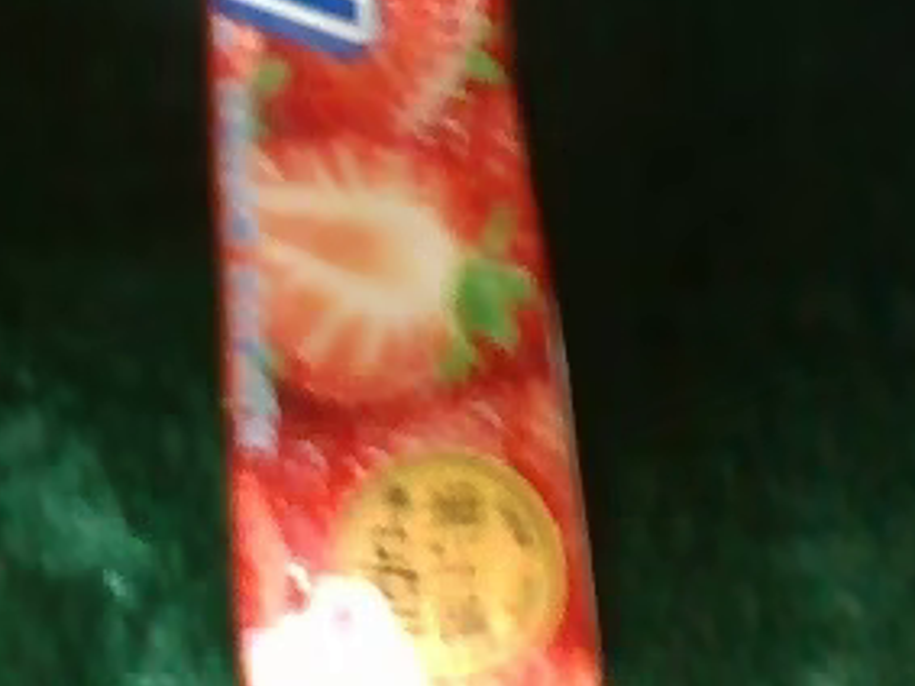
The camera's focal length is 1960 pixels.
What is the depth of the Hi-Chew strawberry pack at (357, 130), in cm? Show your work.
Real size ≈ 2.5 cm
Endpoints: (215, 143), (517, 117)
Size in the image = √((517 − 215)² + (143 − 117)²) = 303 px
Distance = focal length × real size / size in the image = 1960 × 2.5 / 303 = 16.2 cm
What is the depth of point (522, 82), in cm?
18.2
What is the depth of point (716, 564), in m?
0.180
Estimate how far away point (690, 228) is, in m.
0.181
